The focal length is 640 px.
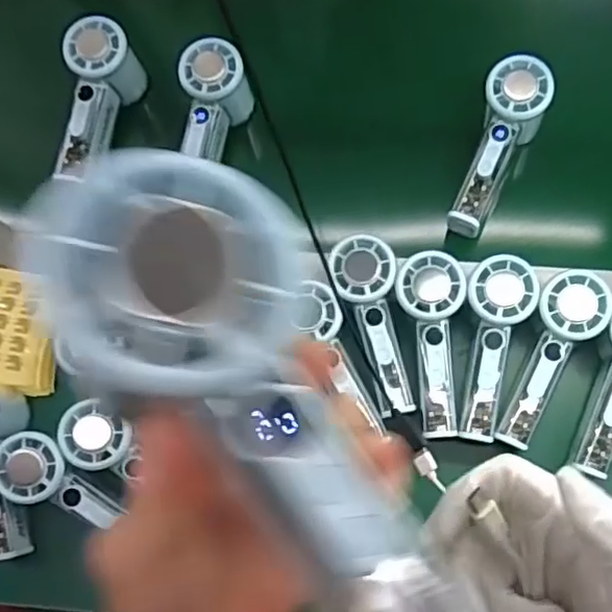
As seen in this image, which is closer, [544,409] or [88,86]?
[544,409]

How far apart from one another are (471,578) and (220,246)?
163mm

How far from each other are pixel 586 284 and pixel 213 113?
370mm

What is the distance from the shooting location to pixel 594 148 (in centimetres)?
78.1

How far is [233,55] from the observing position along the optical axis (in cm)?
63.1

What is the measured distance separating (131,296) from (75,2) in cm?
84.7

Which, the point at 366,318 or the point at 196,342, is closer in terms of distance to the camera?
the point at 196,342

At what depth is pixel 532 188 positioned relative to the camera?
0.83 meters

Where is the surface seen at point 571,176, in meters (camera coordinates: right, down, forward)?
(0.337, -0.158, 0.807)

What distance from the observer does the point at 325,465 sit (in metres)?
0.15

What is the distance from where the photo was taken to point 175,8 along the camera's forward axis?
820mm

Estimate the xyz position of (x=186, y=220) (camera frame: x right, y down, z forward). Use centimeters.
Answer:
(-2.5, -1.8, 15.2)

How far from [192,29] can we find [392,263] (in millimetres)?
446

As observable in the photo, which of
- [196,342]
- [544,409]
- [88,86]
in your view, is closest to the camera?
[196,342]

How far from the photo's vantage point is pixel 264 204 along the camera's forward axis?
6.40 inches

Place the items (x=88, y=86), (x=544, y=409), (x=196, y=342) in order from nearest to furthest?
(x=196, y=342) < (x=544, y=409) < (x=88, y=86)

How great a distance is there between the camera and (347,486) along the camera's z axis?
0.15 metres

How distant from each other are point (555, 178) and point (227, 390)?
2.529 ft

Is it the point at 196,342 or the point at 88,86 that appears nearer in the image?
the point at 196,342

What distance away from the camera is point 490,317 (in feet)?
1.70

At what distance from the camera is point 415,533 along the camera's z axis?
0.501ft

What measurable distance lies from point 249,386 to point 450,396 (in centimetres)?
40.4

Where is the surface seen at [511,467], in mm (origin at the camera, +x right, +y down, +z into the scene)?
(78, 62, 230)
